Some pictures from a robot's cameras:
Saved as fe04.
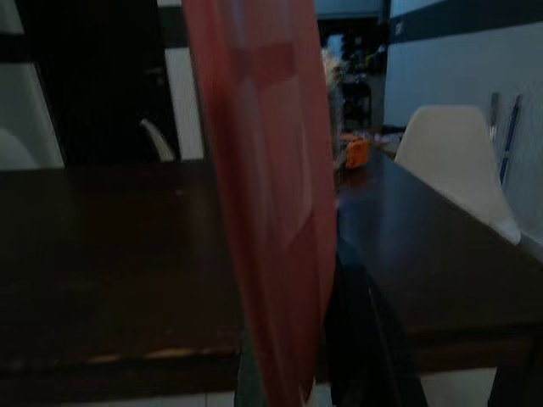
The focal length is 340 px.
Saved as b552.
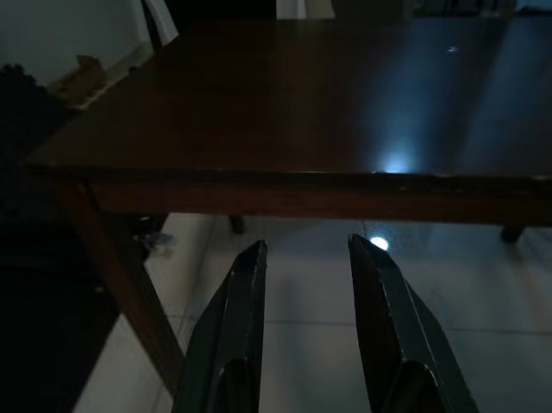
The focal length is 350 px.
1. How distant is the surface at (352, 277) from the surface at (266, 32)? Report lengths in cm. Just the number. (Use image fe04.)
5.6
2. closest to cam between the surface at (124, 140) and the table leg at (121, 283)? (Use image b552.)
surface at (124, 140)
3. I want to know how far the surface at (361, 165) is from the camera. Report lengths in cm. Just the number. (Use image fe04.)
82.0
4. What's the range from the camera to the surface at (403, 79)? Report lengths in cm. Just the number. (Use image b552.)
47.6
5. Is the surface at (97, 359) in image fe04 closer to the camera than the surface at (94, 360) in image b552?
yes
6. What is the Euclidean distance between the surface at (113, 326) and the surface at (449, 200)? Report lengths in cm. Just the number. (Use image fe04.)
54.1
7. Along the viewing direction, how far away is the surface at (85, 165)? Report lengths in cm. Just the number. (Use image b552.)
34.7
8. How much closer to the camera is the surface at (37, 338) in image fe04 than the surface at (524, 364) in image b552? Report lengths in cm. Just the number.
52.7
